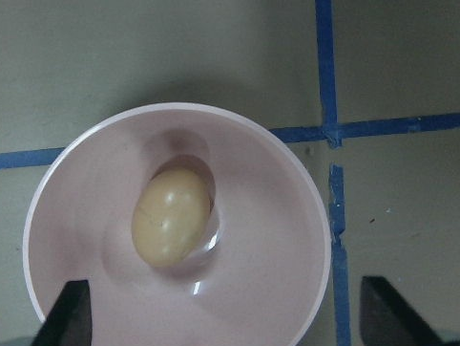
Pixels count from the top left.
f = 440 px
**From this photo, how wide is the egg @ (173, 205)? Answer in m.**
0.042

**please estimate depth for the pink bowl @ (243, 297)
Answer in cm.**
24.7

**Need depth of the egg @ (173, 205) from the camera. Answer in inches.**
9.7

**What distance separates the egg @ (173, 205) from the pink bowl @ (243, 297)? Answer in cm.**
6.5

